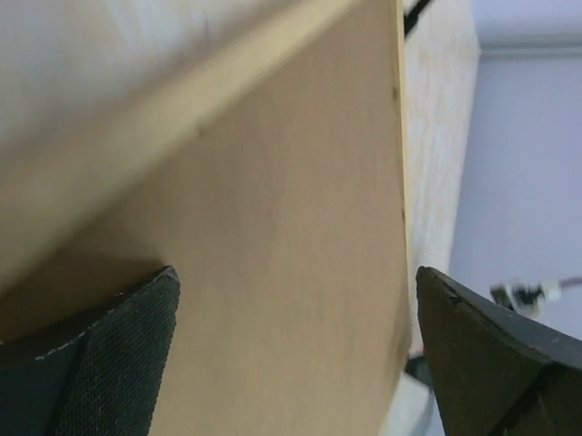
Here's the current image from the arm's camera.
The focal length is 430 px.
Operator: Which lies at a shorter distance from the camera: the surface at (x=100, y=387) or the surface at (x=189, y=45)? Tell me briefly.
Robot: The surface at (x=100, y=387) is closest.
Operator: In terms of distance to the camera, which is greater: the surface at (x=536, y=251) or the surface at (x=422, y=108)? Tell me briefly.
Robot: The more distant is the surface at (x=536, y=251).
Operator: Would the surface at (x=269, y=209) be farther from the viewpoint than the surface at (x=527, y=345)?
Robot: Yes.
Operator: How much distance separates the camera from the surface at (x=248, y=220)? Tell me briefly.
Robot: The camera is 20.1cm from the surface at (x=248, y=220).
